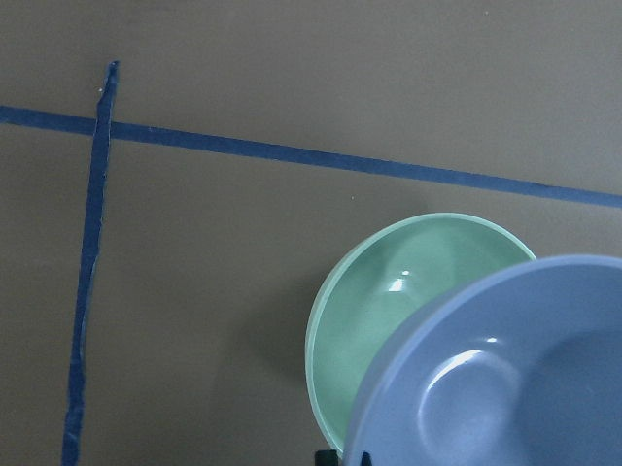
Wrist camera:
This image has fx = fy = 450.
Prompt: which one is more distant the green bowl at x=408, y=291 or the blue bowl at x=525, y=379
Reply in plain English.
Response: Between the green bowl at x=408, y=291 and the blue bowl at x=525, y=379, the greater distance from the camera belongs to the green bowl.

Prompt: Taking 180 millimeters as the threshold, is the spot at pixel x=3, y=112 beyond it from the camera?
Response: Yes

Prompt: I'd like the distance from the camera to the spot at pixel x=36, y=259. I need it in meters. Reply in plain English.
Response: The spot at pixel x=36, y=259 sits 0.250 meters from the camera.

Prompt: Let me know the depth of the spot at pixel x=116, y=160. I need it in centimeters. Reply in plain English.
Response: The spot at pixel x=116, y=160 sits 25.8 centimeters from the camera.

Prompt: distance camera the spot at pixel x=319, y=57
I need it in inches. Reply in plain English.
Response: The range from the camera to the spot at pixel x=319, y=57 is 11.1 inches.

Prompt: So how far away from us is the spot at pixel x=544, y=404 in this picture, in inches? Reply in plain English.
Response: In camera coordinates, the spot at pixel x=544, y=404 has a depth of 7.9 inches.

